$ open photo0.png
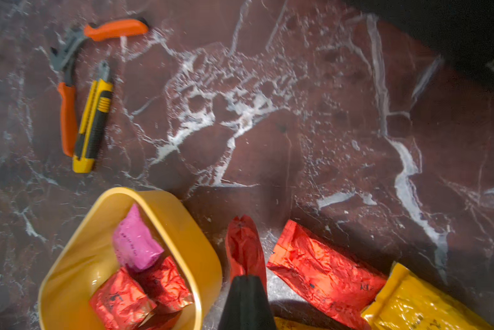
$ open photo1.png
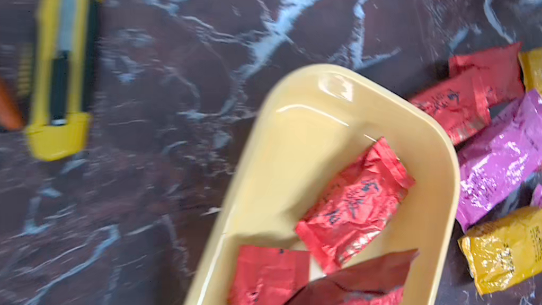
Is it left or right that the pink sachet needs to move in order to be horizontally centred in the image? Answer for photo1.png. Left.
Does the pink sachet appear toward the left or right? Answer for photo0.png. Left.
